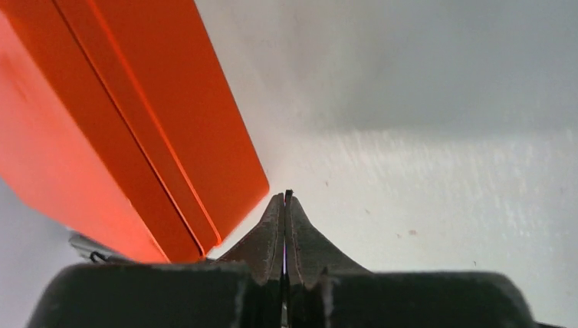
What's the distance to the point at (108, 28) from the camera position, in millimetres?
Roughly 131 millimetres from the viewpoint.
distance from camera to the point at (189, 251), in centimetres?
I'd say 17.0 centimetres.
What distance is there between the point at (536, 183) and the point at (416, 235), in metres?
Roughly 0.061 metres in a straight line.
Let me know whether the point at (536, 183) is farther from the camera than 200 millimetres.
No
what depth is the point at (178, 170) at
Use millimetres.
The camera is 158 millimetres from the point at (178, 170).
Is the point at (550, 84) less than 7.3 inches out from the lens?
Yes
